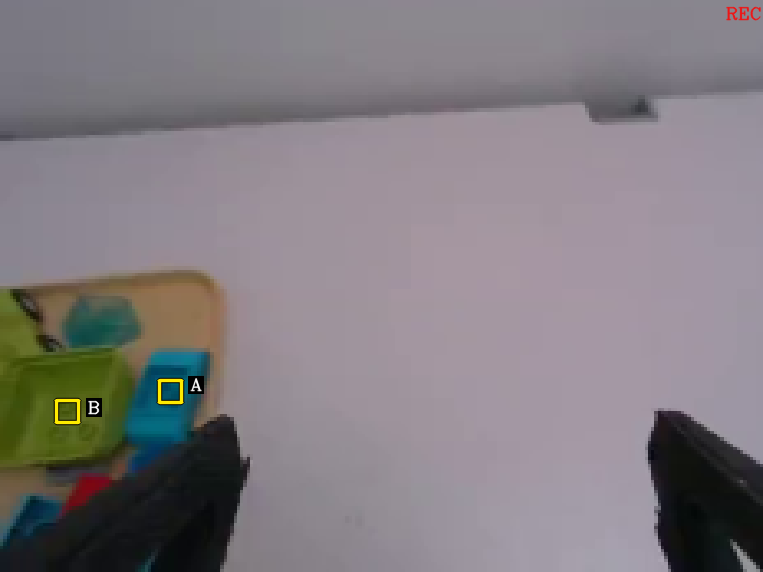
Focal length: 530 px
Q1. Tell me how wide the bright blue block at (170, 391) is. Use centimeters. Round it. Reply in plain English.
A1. Roughly 4 centimeters.

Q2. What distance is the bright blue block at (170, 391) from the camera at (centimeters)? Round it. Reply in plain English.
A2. Its depth is about 32 centimeters.

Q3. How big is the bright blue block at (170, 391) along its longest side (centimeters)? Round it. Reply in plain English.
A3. 6 centimeters or so.

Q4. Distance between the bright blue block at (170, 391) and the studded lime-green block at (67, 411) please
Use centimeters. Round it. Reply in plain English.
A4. Around 6 centimeters, point to point.

